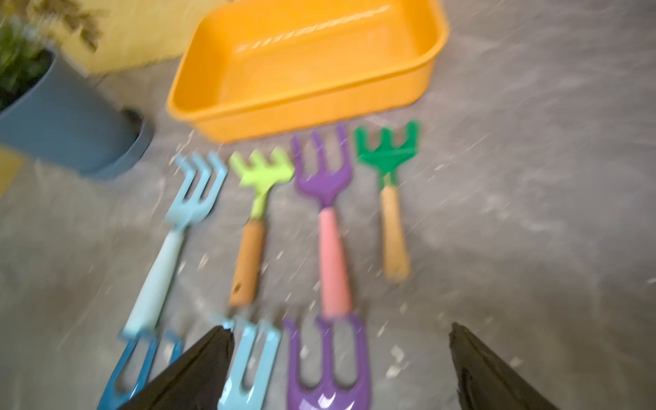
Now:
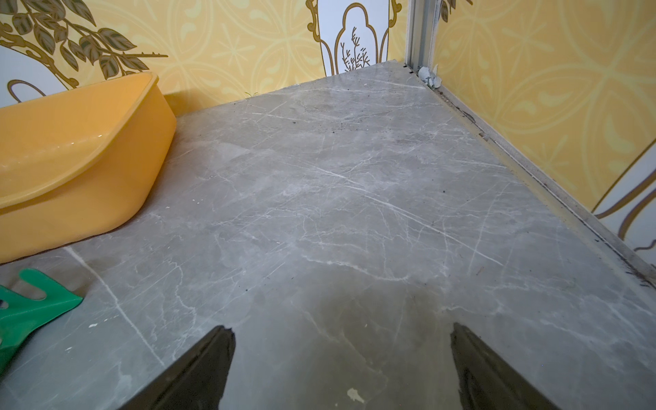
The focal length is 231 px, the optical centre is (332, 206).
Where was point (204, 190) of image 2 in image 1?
[471, 78]
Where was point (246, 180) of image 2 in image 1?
[512, 72]
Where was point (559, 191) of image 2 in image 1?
out of view
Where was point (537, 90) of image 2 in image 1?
out of view
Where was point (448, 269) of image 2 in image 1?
out of view
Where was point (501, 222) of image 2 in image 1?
out of view
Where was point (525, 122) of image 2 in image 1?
out of view
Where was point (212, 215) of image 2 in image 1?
[494, 100]
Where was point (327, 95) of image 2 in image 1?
out of view
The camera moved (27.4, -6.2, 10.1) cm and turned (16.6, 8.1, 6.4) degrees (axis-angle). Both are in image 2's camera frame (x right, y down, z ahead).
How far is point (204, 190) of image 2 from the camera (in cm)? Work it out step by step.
In image 1: (471, 78)
Lens distortion: small, but non-square pixels can throw off triangulation
Depth: about 26.8 cm
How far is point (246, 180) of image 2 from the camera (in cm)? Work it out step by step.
In image 1: (512, 72)
Lens distortion: small, but non-square pixels can throw off triangulation
Depth: about 26.8 cm
